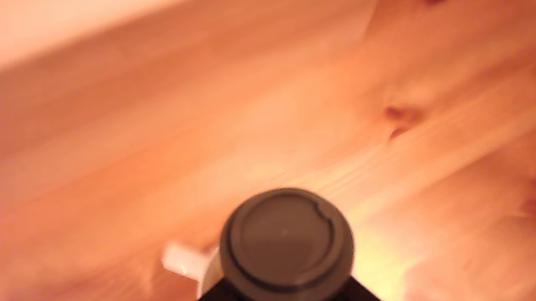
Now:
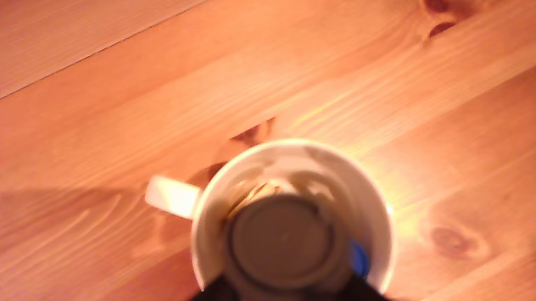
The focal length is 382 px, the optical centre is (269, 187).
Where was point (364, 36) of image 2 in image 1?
[339, 139]
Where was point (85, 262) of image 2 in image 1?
out of view
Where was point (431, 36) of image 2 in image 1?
[391, 138]
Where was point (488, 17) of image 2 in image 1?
[436, 122]
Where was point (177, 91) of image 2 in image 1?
[192, 181]
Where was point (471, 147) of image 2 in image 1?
[431, 223]
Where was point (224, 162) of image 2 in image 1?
hidden
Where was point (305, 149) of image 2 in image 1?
hidden
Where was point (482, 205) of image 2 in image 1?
[446, 273]
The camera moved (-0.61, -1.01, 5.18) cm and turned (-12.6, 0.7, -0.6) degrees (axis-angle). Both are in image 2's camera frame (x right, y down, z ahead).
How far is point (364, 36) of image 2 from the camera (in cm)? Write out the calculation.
Match in image 1: (339, 139)
Lens distortion: small
Corrected for the turn = (339, 139) rotated by (12.6, -0.7, 0.6) degrees = (339, 51)
Parallax in x = 339 - 364 = -25 px
Pixels from centre = 339 - 269 = 70 px
Depth = (focal length * move right - pixels from centre * move ahead) / parallax = (382 * (-0.61) - 70 * 5.18) / (-25) = (-233.02 - 362.6) / (-25) = -595.62 / (-25) = 23.8 cm
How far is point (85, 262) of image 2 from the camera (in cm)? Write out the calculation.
Match in image 1: out of view, so can't triangulate
Depth by eye ~ 22.2 cm
